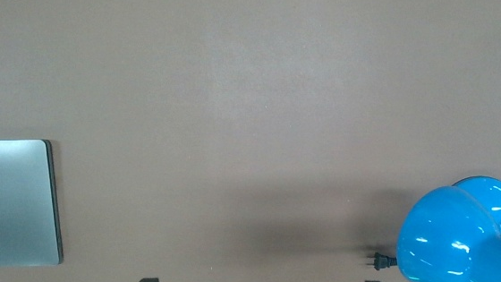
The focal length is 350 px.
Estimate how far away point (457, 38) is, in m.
0.53
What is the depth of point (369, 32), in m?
0.53
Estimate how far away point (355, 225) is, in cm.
57.2
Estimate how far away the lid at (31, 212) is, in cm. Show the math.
Actual size ≈ 21.3 cm
Edge pixels: (31, 140), (31, 266)
Apparent size = 266 - 140 = 126 px
Depth = focal length * actual size / apparent size = 350 * 21.3 / 126 = 59.2 cm
